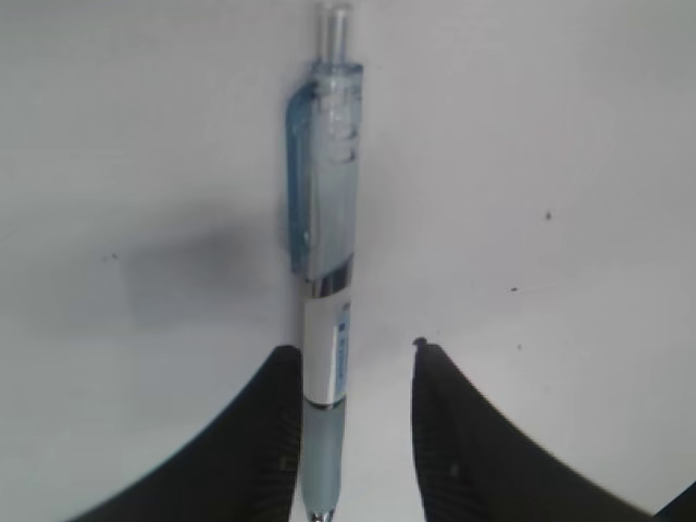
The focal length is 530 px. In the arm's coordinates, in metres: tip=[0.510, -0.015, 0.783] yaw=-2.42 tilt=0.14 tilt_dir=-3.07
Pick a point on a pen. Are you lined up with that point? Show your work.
Pen: pixel (323, 283)
Spot straight below the gripper: (351, 345)
Error right in the image ≈ -0.007 m
Error up in the image ≈ 0.019 m
Image right, in the arm's axes = (cos(yaw), sin(yaw)) = (cos(-2.42), sin(-2.42)) = (-0.751, -0.661)
Image up, in the arm's axes = (-sin(yaw), cos(yaw)) = (0.661, -0.751)
Move = error right * image right + error up * image up = -0.007 * (-0.751, -0.661) + 0.019 * (0.661, -0.751) = (0.018, -0.010) m
Goal = tip + move = (0.510, -0.015) + (0.018, -0.010) = (0.528, -0.025) m
Distance to move = sqrt(0.018^2 + (-0.010)^2) = 0.021 m
Lined up (within 0.02 m)? 0.021 >= 0.02, so no
